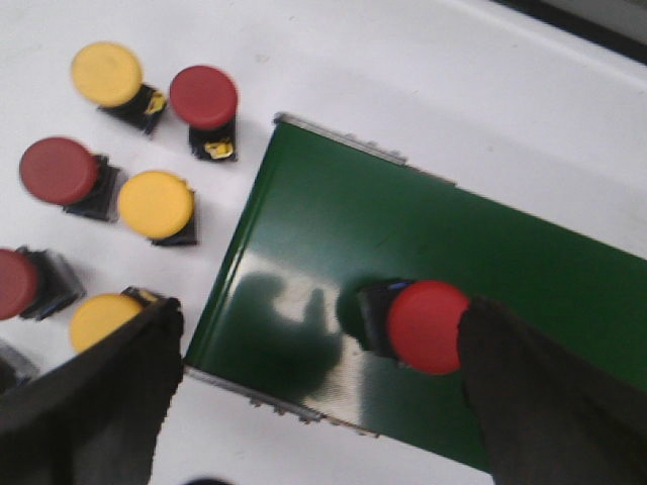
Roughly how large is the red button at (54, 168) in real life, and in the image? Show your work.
Real size: about 3.8 cm
Endpoints: (26, 149), (89, 191)
Size in the image = sqrt((89 - 26)^2 + (191 - 149)^2) = 76 px
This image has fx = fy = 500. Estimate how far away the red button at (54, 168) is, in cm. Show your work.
Depth = focal length * real size / size in the image = 500 * 3.8 / 76 = 25.0 cm
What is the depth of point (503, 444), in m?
0.096
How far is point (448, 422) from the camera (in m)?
0.275
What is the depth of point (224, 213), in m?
0.343
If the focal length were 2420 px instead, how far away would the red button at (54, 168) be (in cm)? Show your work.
Depth = focal length * real size / size in the image = 2420 * 3.8 / 76 = 121.0 cm
